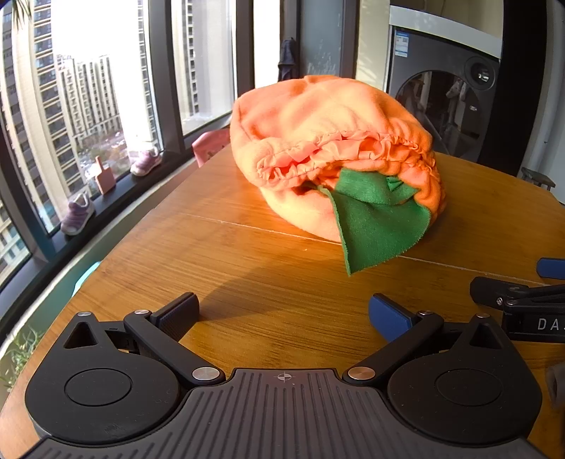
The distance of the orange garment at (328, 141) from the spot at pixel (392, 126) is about 55 millimetres.
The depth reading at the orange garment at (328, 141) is 185 millimetres.
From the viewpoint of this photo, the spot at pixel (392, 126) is 184 millimetres away.
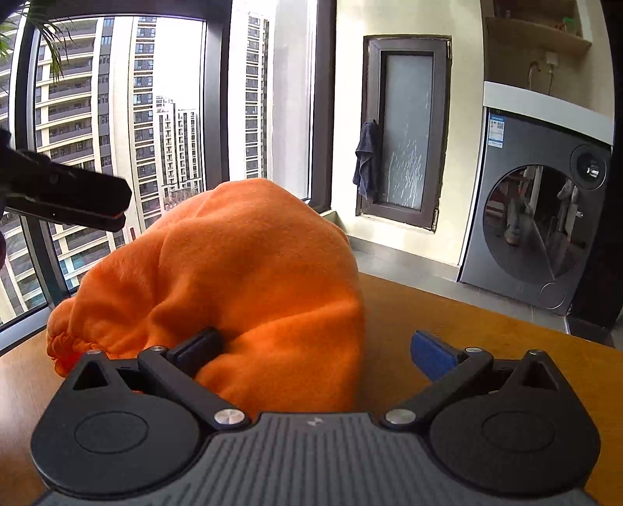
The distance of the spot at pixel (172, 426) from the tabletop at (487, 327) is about 250 millimetres.
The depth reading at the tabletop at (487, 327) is 220 millimetres.
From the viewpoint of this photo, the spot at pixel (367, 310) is 248 millimetres away.
